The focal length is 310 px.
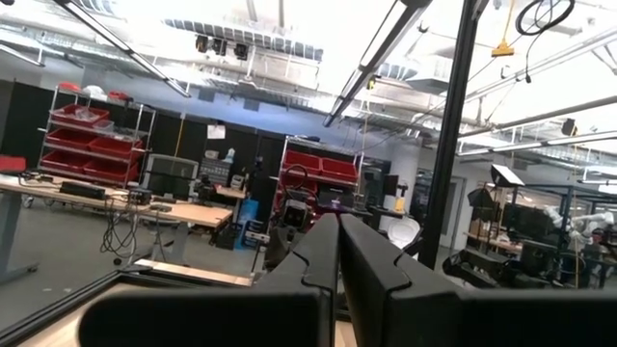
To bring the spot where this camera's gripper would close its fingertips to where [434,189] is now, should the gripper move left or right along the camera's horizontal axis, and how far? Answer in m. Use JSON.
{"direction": "right", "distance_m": 0.304}

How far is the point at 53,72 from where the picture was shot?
4855mm

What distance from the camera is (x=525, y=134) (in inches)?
200.28

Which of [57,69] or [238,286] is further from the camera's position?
[57,69]

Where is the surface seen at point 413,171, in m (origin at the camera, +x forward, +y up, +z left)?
(5.162, 0.087, -1.689)

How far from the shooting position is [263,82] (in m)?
4.81

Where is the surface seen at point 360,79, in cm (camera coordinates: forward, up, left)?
(385.5, 119.7, -60.6)

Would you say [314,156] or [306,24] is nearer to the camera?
[306,24]

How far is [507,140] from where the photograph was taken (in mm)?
5178

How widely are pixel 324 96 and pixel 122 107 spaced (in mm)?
3182

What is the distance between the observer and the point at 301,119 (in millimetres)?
5319

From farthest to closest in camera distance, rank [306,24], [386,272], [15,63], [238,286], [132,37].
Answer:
[15,63], [132,37], [306,24], [238,286], [386,272]

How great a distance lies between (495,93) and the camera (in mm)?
4182

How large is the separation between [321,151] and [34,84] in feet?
14.78

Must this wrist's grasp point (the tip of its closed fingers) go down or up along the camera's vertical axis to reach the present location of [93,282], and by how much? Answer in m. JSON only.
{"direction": "down", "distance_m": 0.214}

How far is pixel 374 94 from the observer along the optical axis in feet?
15.29

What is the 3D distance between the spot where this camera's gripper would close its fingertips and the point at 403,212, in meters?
4.27

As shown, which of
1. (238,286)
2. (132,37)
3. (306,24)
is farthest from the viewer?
(132,37)

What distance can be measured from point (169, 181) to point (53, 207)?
8.472 ft

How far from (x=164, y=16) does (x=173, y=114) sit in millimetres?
1659

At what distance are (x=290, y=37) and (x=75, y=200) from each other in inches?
115.70

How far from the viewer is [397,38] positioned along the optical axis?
9.266ft

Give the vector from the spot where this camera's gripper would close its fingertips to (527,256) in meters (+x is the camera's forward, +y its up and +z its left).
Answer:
(0.656, -0.181, -0.527)

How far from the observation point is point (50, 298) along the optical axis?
2.21 m

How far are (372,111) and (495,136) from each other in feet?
6.88

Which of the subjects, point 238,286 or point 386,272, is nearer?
point 386,272

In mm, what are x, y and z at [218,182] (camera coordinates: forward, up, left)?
(4908, -100, 1457)
